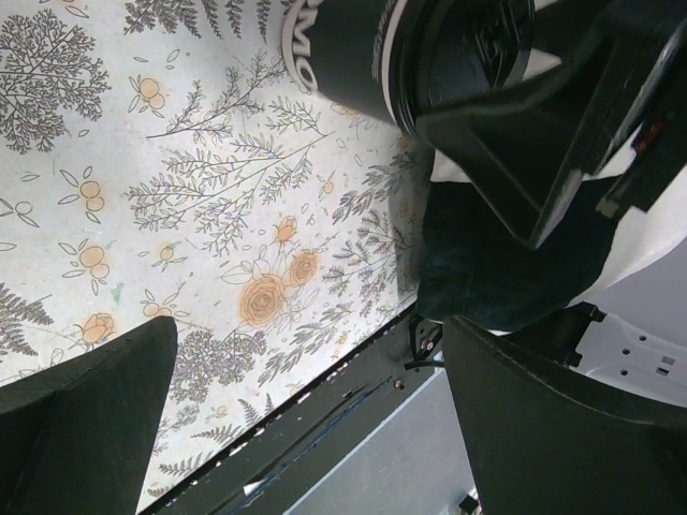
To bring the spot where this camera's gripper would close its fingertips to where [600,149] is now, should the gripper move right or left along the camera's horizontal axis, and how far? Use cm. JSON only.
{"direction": "right", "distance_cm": 8.4}

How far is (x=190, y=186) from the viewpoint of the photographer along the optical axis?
27.0 cm

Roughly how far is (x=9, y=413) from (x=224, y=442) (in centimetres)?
32.1

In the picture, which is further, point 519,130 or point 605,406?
point 519,130

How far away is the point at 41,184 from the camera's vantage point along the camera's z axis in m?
0.214

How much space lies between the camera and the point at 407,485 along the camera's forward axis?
631mm

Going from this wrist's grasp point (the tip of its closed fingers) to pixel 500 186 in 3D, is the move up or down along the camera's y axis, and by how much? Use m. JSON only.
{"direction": "up", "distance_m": 0.050}

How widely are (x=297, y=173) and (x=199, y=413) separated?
0.189m

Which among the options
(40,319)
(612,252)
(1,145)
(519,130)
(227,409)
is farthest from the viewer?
(612,252)

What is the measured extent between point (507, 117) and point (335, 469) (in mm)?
422

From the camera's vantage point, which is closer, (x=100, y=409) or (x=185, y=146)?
(x=100, y=409)

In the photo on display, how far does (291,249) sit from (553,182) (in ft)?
0.691

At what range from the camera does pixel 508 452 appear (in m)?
0.100

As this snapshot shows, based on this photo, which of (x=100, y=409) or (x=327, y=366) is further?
(x=327, y=366)

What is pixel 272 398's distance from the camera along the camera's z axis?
38.3cm

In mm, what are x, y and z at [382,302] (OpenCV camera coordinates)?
(37, 43, 451)

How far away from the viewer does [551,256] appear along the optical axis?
0.382 meters

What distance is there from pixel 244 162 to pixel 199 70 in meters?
0.061

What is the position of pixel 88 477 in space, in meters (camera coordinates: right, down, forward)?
(-0.051, 0.044, 0.088)

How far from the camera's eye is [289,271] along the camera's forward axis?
13.77 inches

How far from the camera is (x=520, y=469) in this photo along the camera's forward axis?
0.095 m

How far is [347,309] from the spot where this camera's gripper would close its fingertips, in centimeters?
26.8

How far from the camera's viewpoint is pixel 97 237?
241mm

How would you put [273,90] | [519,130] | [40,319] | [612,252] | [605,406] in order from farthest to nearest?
[612,252] → [273,90] → [40,319] → [519,130] → [605,406]

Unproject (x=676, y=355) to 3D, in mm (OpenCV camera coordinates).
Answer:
(288, 85, 411)

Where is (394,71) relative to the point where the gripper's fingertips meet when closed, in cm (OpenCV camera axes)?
(3.4, -10.5, 6.4)

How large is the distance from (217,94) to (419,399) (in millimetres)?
436
